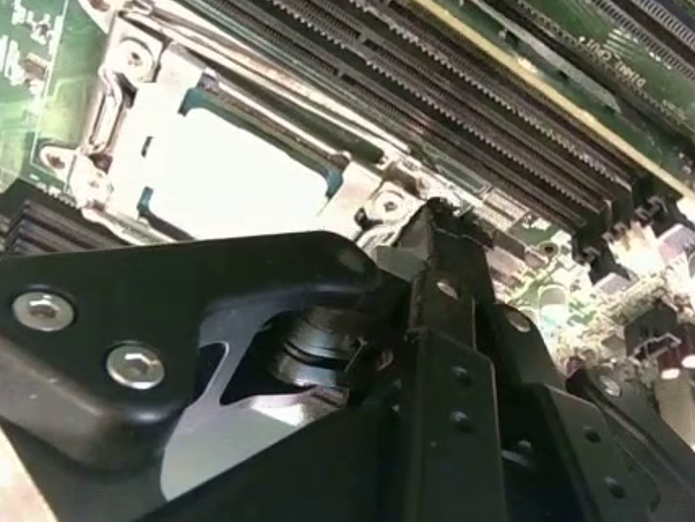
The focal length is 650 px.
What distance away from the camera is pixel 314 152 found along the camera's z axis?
0.532 ft

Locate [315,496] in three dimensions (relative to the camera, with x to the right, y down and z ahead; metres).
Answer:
(-0.003, 0.025, 0.069)

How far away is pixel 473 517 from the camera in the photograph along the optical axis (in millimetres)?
66

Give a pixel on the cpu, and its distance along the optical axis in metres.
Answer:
(231, 181), 0.169 metres

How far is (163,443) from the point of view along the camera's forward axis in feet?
0.24

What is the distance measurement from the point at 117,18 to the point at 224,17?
0.077 ft

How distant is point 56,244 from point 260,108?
9.4 centimetres

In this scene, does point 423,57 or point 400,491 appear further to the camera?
point 423,57

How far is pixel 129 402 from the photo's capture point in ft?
0.22

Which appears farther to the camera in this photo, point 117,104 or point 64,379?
point 117,104

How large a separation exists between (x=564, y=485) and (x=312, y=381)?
0.150 feet

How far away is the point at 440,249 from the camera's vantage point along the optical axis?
5.47 inches

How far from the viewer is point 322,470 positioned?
2.88 inches

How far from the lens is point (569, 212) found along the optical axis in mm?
156

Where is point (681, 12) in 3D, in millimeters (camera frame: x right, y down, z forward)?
(62, -46, 115)

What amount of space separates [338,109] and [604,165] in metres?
0.06

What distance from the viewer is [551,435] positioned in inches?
3.38

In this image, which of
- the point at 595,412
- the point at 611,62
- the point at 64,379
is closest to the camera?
the point at 64,379
